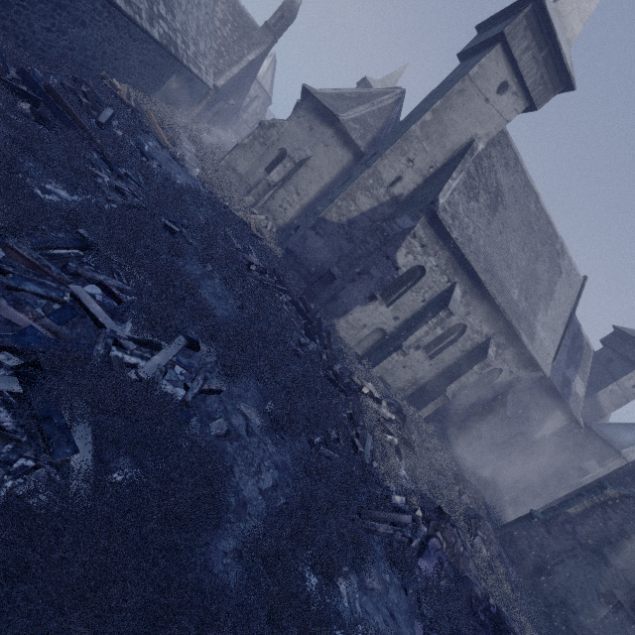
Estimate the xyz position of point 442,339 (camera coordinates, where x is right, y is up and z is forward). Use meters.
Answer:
(7.00, -1.25, 17.84)

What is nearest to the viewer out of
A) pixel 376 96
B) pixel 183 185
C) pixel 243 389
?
pixel 243 389

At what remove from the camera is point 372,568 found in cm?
620

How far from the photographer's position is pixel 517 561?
12.9 metres

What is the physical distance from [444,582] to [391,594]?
208cm

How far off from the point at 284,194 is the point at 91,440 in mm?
18143

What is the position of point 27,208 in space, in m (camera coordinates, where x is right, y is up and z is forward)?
(-4.48, 1.68, 4.91)

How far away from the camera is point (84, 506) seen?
10.2 ft

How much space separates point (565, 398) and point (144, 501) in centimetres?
2448

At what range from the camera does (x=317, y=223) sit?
53.1ft

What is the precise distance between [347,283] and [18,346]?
12.8 m

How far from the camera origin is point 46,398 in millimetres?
3467

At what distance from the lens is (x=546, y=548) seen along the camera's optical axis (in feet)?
41.2

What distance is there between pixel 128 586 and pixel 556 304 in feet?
77.4

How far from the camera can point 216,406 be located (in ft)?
19.1

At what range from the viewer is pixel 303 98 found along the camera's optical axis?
22625mm

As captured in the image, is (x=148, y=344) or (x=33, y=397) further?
(x=148, y=344)

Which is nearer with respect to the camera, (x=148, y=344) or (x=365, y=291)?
(x=148, y=344)

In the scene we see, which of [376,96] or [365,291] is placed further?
[376,96]

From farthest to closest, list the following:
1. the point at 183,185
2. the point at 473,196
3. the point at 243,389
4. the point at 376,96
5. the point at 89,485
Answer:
the point at 376,96 > the point at 473,196 > the point at 183,185 > the point at 243,389 > the point at 89,485

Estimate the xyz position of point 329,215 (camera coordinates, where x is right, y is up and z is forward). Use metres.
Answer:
(0.63, 5.15, 16.08)

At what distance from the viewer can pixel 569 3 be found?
14.0 metres

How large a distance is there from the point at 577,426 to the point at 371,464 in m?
21.8
